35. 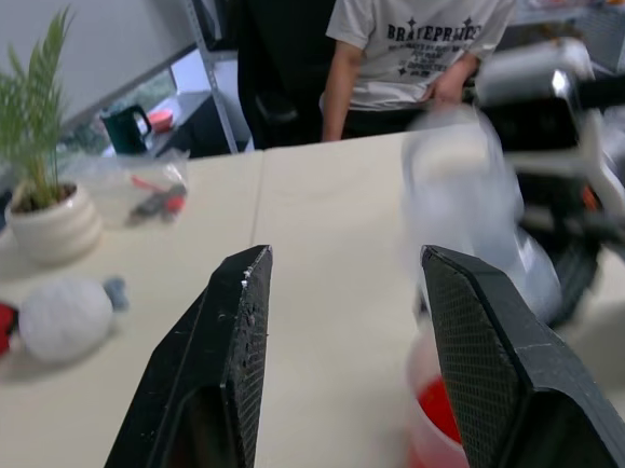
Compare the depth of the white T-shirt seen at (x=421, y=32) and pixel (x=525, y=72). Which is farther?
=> white T-shirt seen at (x=421, y=32)
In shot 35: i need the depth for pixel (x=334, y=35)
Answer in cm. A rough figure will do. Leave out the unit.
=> 104
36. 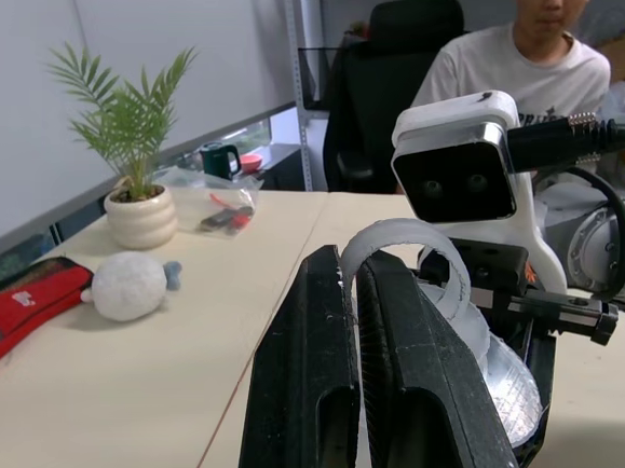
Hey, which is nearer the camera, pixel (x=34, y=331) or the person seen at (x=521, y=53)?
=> pixel (x=34, y=331)
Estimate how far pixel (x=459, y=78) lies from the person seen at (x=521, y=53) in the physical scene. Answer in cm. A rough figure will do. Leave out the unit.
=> 15
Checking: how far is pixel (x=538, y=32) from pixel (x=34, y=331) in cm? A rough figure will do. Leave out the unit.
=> 112
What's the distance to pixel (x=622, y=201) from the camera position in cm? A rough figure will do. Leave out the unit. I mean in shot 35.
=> 20
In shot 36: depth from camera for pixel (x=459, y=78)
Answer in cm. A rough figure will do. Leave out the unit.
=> 105
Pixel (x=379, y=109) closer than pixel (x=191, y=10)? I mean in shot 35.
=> Yes.
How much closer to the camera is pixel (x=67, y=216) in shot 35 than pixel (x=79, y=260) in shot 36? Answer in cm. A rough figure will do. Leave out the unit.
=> 9
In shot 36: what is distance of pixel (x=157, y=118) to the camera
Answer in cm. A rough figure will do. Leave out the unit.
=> 58
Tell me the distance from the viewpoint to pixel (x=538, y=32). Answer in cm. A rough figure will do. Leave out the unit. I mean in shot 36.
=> 97
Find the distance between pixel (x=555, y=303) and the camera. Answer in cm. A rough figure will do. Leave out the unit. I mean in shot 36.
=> 19
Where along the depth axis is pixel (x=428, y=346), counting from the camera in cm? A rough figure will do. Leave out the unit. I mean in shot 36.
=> 7
